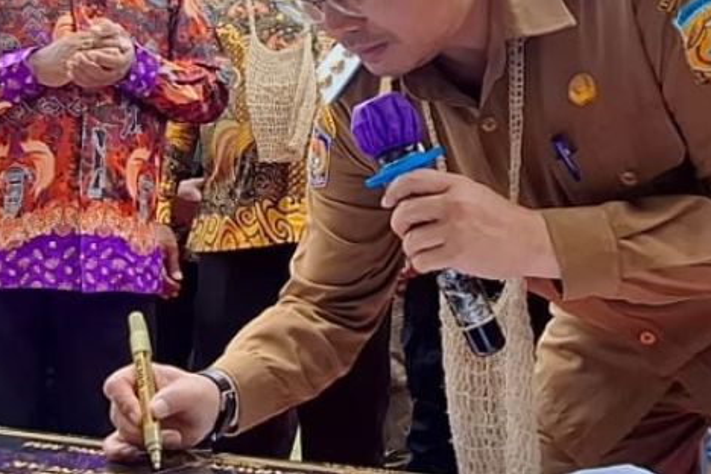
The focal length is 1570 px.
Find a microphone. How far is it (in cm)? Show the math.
Location: (410, 154)
Edge pixels: (372, 99), (491, 354)
Span in the image = √((491 − 372)² + (354 − 99)²) = 281 px
Physical span ≈ 24.5 cm
Distance from the camera = focal length × physical span / span in the image = 1570 × 24.5 / 281 = 136.9 cm
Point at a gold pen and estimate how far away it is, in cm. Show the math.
Location: (143, 385)
Edge pixels: (134, 312), (155, 470)
Span in the image = √((155 − 134)² + (470 − 312)²) = 159 px
Physical span ≈ 13.7 cm
Distance from the camera = focal length × physical span / span in the image = 1570 × 13.7 / 159 = 135.3 cm
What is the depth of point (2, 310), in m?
2.134
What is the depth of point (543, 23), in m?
1.441
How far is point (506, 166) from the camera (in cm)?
152.3
